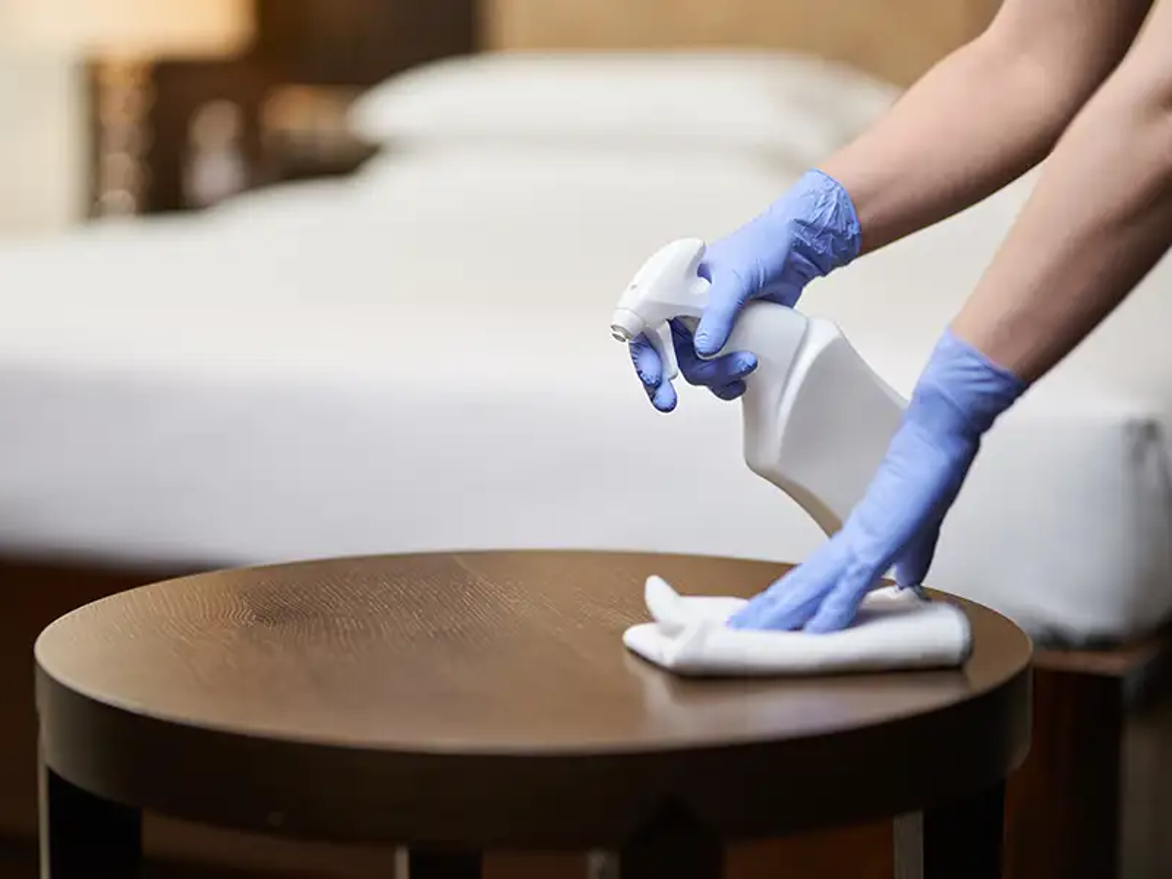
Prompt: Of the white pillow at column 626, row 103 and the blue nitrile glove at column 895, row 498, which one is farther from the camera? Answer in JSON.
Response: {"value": "white pillow"}

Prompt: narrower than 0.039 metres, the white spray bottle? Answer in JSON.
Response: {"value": false}

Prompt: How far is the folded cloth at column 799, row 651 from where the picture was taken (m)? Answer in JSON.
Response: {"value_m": 1.67}

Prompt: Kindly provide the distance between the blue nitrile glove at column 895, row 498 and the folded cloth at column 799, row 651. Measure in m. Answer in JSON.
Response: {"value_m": 0.12}

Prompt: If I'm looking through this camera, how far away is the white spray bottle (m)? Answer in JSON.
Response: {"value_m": 1.75}

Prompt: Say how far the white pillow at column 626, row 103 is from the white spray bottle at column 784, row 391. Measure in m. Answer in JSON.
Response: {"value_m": 2.27}

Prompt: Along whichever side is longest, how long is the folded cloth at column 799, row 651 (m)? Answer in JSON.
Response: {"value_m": 0.20}

